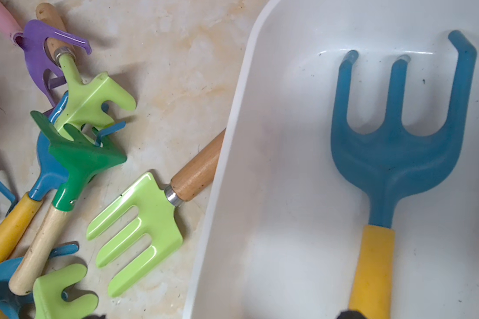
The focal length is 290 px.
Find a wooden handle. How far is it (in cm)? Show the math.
Pixel: (35, 259)
Edge pixels: (16, 294), (61, 211)
Size in pixels = √((61 − 16)² + (294 − 211)²) = 94 px
Actual size ≈ 8.4 cm
Depth = focal length × actual size / size in pixels = 290 × 8.4 / 94 = 25.9 cm
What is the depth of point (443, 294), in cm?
17.2
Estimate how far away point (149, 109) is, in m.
0.276
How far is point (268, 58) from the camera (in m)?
0.191
